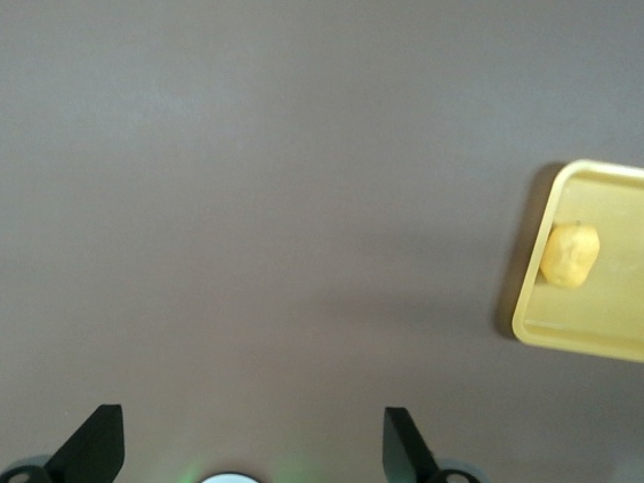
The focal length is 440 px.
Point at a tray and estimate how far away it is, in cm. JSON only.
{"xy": [587, 332], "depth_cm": 64.0}
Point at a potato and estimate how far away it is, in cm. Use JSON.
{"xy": [571, 252], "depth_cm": 59.1}
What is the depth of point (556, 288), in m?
0.628
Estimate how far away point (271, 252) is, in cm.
63.8
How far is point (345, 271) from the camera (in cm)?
63.8
